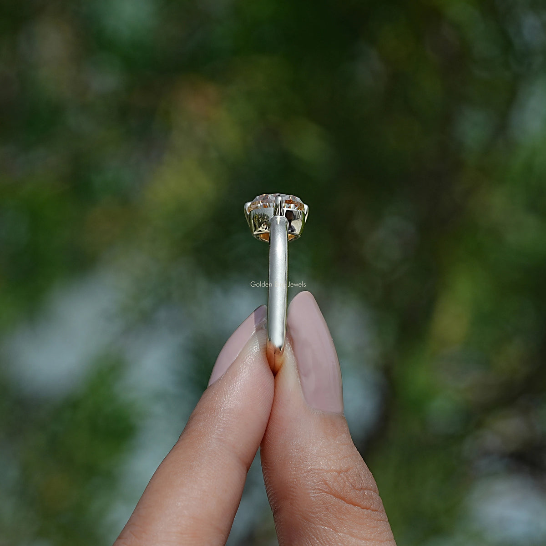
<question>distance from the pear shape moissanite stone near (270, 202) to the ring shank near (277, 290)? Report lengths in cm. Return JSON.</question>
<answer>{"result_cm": 1.3}</answer>
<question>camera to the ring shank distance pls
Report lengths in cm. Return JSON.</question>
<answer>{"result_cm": 10.6}</answer>
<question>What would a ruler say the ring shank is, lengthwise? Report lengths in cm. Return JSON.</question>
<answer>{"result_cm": 1.9}</answer>
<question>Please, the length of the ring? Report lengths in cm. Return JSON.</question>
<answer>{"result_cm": 2.3}</answer>
